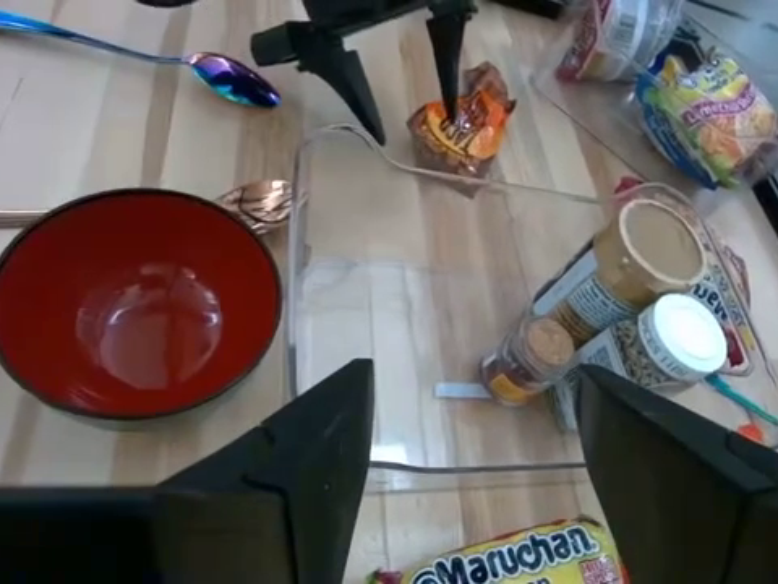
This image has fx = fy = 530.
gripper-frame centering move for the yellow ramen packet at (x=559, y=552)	2 inches to the right; 6 inches down
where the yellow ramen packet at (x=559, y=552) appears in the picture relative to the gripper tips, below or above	below
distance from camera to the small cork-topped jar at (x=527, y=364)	12 inches
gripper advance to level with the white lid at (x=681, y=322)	6 inches
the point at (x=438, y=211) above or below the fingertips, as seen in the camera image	above
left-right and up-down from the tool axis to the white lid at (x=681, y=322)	5 inches to the right; 2 inches down
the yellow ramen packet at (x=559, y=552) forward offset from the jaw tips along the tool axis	4 inches
